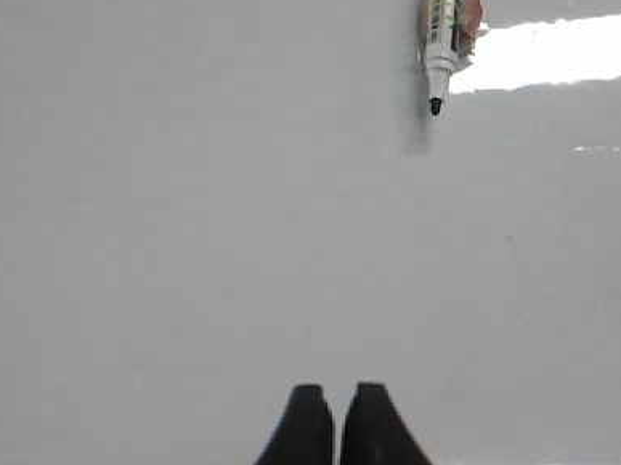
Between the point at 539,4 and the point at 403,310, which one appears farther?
the point at 539,4

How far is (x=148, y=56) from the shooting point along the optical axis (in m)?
0.394

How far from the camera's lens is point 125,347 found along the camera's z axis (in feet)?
1.122

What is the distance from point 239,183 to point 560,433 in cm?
17.6

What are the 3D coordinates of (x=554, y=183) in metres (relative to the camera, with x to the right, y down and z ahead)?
(0.112, -0.022, 0.358)

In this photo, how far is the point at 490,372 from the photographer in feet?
1.084

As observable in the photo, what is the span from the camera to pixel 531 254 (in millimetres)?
347

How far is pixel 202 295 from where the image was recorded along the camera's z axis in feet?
1.144

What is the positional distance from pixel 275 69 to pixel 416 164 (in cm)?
8.5

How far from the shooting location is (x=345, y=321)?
34.1 centimetres

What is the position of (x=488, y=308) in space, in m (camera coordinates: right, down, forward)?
(0.077, 0.033, 0.340)

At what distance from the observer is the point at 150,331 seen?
0.344 meters

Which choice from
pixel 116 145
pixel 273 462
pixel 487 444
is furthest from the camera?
pixel 116 145

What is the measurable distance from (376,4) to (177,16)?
0.331ft

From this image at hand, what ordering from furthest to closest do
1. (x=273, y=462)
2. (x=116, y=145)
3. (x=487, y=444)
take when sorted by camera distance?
(x=116, y=145) → (x=487, y=444) → (x=273, y=462)

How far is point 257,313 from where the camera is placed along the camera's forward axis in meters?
0.345

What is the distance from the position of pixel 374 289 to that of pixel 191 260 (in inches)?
3.24

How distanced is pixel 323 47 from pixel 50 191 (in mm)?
147

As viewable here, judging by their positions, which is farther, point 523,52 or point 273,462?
point 523,52

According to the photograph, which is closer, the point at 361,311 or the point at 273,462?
the point at 273,462

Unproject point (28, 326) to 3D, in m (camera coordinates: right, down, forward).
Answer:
(-0.121, 0.040, 0.347)

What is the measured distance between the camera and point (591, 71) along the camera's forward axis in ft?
1.242

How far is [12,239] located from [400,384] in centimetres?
18.4
